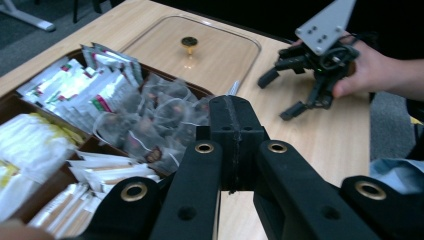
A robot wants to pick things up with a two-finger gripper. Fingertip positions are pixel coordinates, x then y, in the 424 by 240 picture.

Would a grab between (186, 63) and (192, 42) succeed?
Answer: Yes

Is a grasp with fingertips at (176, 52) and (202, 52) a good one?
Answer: Yes

